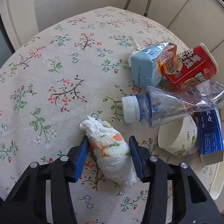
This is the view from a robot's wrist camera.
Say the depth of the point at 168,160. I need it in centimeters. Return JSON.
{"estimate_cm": 14.0}
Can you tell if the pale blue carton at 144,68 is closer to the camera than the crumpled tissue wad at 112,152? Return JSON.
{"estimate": false}
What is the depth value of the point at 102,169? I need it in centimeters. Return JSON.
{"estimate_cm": 10.3}
